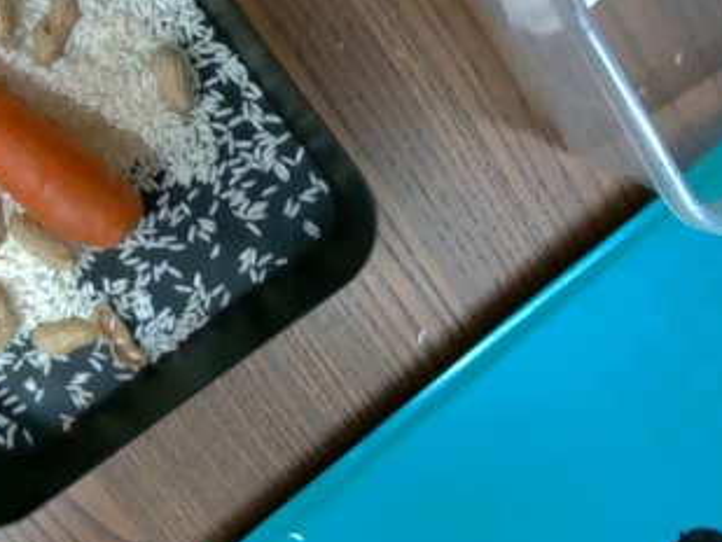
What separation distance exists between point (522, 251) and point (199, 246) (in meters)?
0.123

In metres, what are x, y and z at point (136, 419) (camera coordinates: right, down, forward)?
(-0.085, 0.056, 0.282)

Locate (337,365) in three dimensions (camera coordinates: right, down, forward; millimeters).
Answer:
(-10, 37, 299)

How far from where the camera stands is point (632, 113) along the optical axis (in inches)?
7.46

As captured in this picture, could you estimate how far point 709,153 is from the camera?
0.965 ft

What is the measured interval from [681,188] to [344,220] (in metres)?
0.122

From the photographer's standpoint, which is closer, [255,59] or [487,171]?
[255,59]

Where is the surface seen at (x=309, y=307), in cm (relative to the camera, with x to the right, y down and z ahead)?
(-1.8, 1.3, 26.7)

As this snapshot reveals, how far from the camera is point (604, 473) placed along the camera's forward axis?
0.320 m

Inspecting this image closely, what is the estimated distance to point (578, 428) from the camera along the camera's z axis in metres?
0.315

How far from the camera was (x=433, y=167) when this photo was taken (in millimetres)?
286

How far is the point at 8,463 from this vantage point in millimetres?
285

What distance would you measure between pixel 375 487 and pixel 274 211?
4.74 inches

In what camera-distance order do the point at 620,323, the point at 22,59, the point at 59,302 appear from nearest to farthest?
the point at 22,59 < the point at 59,302 < the point at 620,323

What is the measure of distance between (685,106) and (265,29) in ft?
0.520

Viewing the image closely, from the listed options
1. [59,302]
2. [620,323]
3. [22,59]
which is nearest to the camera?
[22,59]

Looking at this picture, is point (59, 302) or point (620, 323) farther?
point (620, 323)

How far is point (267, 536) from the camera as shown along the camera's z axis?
306 mm

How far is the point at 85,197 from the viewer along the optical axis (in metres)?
0.244

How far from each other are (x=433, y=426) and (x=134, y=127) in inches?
6.41

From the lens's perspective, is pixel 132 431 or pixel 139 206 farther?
pixel 132 431

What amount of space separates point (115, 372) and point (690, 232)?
22.9 centimetres

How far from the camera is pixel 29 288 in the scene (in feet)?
0.887
